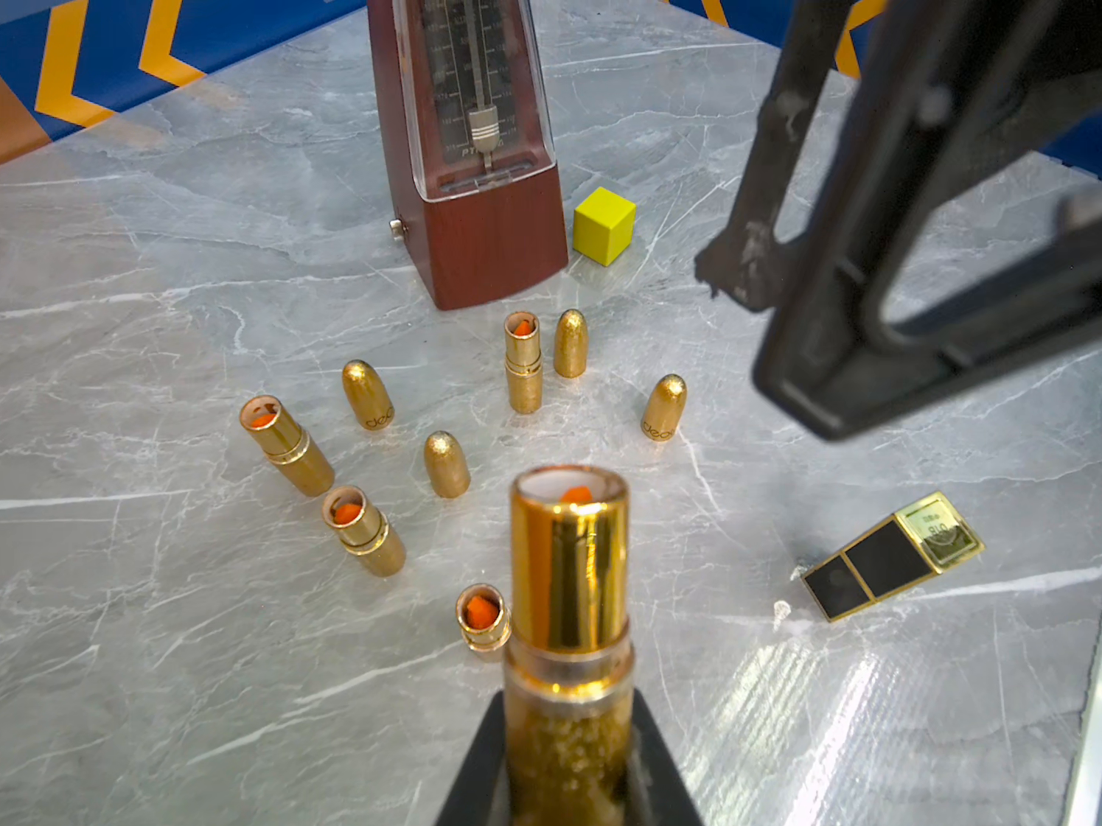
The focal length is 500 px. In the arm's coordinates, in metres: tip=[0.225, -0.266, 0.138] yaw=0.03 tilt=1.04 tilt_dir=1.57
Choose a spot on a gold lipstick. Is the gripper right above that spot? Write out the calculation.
Gold lipstick: at (572, 566)
Going straight down, the gripper lands at: (570, 713)
Gap right in the image ≈ -0.003 m
Gap up in the image ≈ 0.011 m
Image right, in the arm's axes = (cos(yaw), sin(yaw)) = (cos(0.03), sin(0.03)) = (1.000, 0.030)
Image up, in the arm's axes = (-sin(yaw), cos(yaw)) = (-0.030, 1.000)
Move = gap right × image right + gap up × image up = -0.003 × (1.000, 0.030) + 0.011 × (-0.030, 1.000) = (-0.003, 0.011) m
New position = tip + move = (0.225, -0.266) + (-0.003, 0.011) = (0.222, -0.255) m
Length of the move = √((-0.003)² + 0.011²) = 0.011 m
Lined up (within 0.02 m)? 0.011 < 0.02, so yes
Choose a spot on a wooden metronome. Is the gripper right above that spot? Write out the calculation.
Wooden metronome: at (490, 246)
Going straight down, the gripper lands at: (570, 713)
Gap right in the image ≈ -0.041 m
Gap up in the image ≈ 0.231 m
Image right, in the arm's axes = (cos(yaw), sin(yaw)) = (cos(0.03), sin(0.03)) = (1.000, 0.030)
Image up, in the arm's axes = (-sin(yaw), cos(yaw)) = (-0.030, 1.000)
Move = gap right × image right + gap up × image up = -0.041 × (1.000, 0.030) + 0.231 × (-0.030, 1.000) = (-0.048, 0.230) m
New position = tip + move = (0.225, -0.266) + (-0.048, 0.230) = (0.177, -0.036) m
Length of the move = √((-0.048)² + 0.230²) = 0.235 m
Lined up (within 0.02 m)? 0.235 ≥ 0.02, so no
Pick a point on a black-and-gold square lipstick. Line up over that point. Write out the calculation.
Black-and-gold square lipstick: at (892, 555)
Going straight down, the gripper lands at: (570, 713)
Gap right in the image ≈ 0.122 m
Gap up in the image ≈ 0.053 m
Image right, in the arm's axes = (cos(yaw), sin(yaw)) = (cos(0.03), sin(0.03)) = (1.000, 0.030)
Image up, in the arm's axes = (-sin(yaw), cos(yaw)) = (-0.030, 1.000)
Move = gap right × image right + gap up × image up = 0.122 × (1.000, 0.030) + 0.053 × (-0.030, 1.000) = (0.120, 0.057) m
New position = tip + move = (0.225, -0.266) + (0.120, 0.057) = (0.345, -0.209) m
Length of the move = √(0.120² + 0.057²) = 0.133 m
Lined up to begin with (within 0.02 m)? 0.133 ≥ 0.02, so no
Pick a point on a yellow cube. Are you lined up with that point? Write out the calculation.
Yellow cube: at (604, 225)
Going straight down, the gripper lands at: (570, 713)
Gap right in the image ≈ 0.027 m
Gap up in the image ≈ 0.261 m
Image right, in the arm's axes = (cos(yaw), sin(yaw)) = (cos(0.03), sin(0.03)) = (1.000, 0.030)
Image up, in the arm's axes = (-sin(yaw), cos(yaw)) = (-0.030, 1.000)
Move = gap right × image right + gap up × image up = 0.027 × (1.000, 0.030) + 0.261 × (-0.030, 1.000) = (0.019, 0.262) m
New position = tip + move = (0.225, -0.266) + (0.019, 0.262) = (0.244, -0.004) m
Length of the move = √(0.019² + 0.262²) = 0.263 m
Lined up (within 0.02 m)? 0.263 ≥ 0.02, so no
